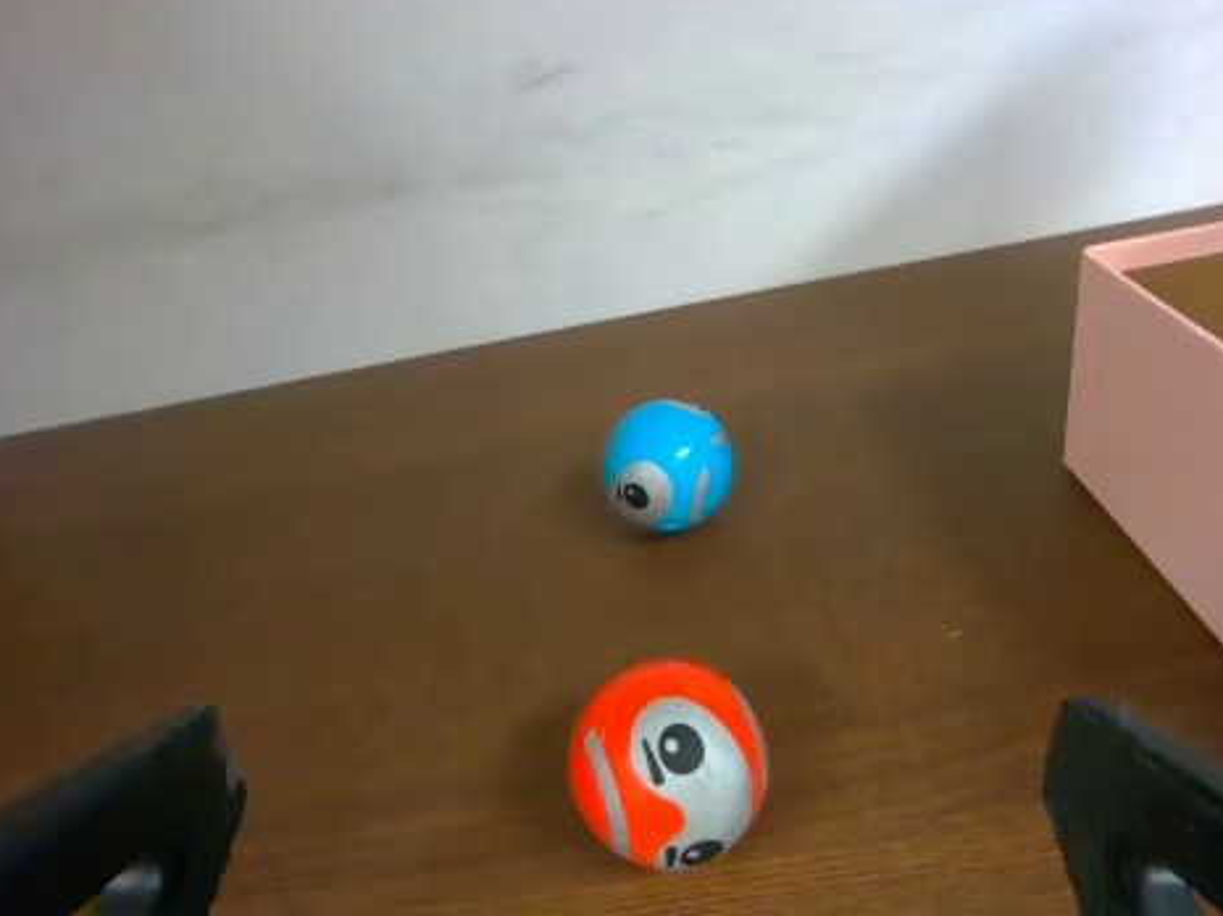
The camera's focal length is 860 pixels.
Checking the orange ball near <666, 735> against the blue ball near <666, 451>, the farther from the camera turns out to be the blue ball.
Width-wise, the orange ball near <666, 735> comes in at 2.2 inches.
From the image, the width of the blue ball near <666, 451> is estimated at 2.2 inches.
